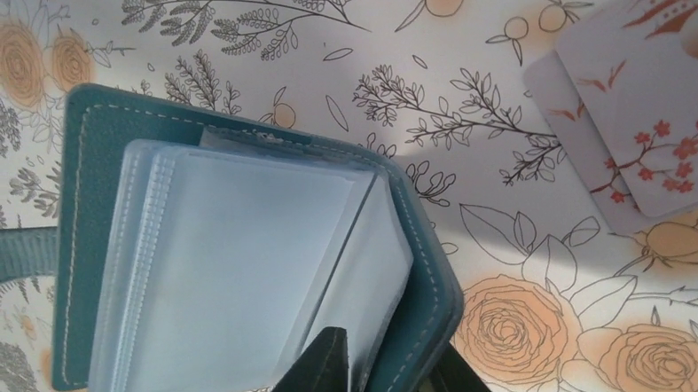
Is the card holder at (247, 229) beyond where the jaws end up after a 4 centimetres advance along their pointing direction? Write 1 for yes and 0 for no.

0

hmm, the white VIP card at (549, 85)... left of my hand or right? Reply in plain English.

To bring the tool in line with the white VIP card at (549, 85), nudge it right.

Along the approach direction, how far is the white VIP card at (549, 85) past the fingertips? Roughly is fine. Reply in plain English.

The remaining forward travel before the fingers are even with the white VIP card at (549, 85) is 4 centimetres.

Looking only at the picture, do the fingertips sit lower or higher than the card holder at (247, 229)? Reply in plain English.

In the picture, the fingertips appear lower than the card holder at (247, 229).

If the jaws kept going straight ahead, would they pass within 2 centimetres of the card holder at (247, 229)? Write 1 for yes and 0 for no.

0

